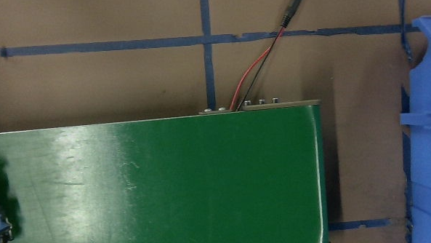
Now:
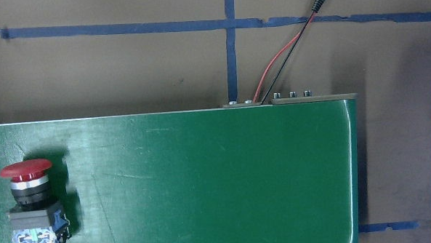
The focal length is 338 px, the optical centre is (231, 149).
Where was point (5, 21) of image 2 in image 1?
[4, 41]
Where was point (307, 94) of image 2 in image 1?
[275, 101]
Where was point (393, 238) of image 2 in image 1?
[366, 234]
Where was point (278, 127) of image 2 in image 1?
[249, 131]
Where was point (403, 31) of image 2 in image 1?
[366, 43]
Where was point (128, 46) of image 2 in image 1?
[115, 61]
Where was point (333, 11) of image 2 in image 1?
[301, 26]
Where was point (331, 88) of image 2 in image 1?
[301, 95]
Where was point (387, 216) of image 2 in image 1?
[359, 214]
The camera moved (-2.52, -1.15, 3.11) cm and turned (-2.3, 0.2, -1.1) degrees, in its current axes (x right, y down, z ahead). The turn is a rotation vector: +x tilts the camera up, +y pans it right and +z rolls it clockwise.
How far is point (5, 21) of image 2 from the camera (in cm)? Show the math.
In image 1: (4, 41)
Lens distortion: small
With the camera's turn undone = (4, 41) rotated by (2.3, -0.2, 1.1) degrees = (1, 21)
Disparity in x = 1 - 5 = -4 px, too small to triangulate
Depth by eye ≈ 34.9 cm
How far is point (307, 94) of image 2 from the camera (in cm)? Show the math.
In image 1: (275, 101)
Lens distortion: small
With the camera's turn undone = (275, 101) rotated by (2.3, -0.2, 1.1) degrees = (275, 88)
Disparity in x = 275 - 307 = -32 px
Pixels from centre = 275 - 231 = 44 px
Depth = (focal length × move right - pixels from centre × move ahead) / disparity = (338 × (-2.52) - 44 × 3.11) / (-32) = (-851.76 - 136.84) / (-32) = -988.6 / (-32) = 30.9 cm
